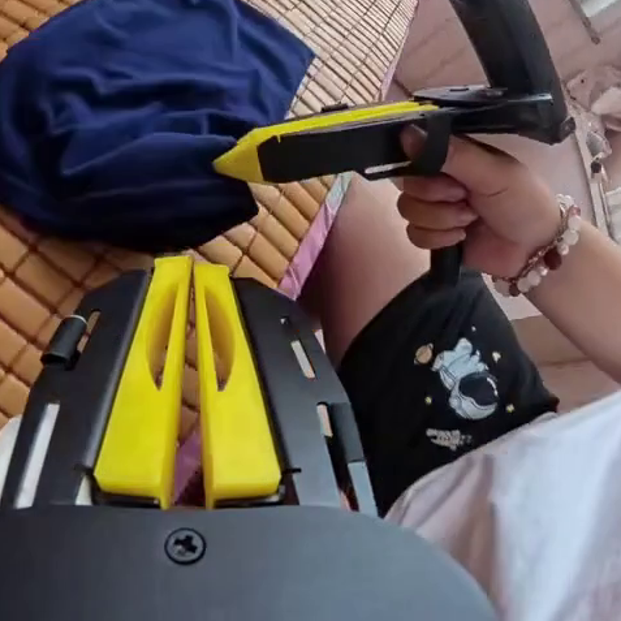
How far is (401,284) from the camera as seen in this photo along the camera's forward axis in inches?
13.15

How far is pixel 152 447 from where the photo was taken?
0.212 feet

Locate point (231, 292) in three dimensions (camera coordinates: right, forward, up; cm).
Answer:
(-2.3, 10.6, 0.5)

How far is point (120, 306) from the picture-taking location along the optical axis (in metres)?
0.09

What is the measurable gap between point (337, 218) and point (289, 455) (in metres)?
0.34

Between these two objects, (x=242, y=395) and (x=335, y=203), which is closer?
(x=242, y=395)

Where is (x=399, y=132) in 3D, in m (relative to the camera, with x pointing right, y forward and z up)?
(0.043, 0.151, 0.076)

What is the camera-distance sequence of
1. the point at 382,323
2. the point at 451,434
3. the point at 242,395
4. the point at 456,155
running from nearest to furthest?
1. the point at 242,395
2. the point at 456,155
3. the point at 451,434
4. the point at 382,323

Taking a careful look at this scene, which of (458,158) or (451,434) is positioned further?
(451,434)

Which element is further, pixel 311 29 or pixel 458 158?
pixel 311 29

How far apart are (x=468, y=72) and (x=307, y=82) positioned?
1.46 metres

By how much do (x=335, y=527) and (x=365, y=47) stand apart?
57.0cm

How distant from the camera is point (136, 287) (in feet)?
0.31

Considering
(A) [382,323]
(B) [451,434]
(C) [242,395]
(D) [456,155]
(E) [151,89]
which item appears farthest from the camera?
(A) [382,323]

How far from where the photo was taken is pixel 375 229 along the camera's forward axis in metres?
0.36

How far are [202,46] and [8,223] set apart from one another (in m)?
0.23

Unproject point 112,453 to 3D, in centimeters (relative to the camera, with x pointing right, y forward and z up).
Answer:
(-3.6, 6.1, -2.9)

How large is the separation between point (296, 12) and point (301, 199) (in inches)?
11.38

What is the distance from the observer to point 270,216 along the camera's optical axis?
11.40 inches

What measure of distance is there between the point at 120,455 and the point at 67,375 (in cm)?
2.4

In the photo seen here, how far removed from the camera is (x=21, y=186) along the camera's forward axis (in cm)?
16.4

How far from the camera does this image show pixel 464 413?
278 mm

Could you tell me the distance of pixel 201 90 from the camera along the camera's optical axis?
24.5cm
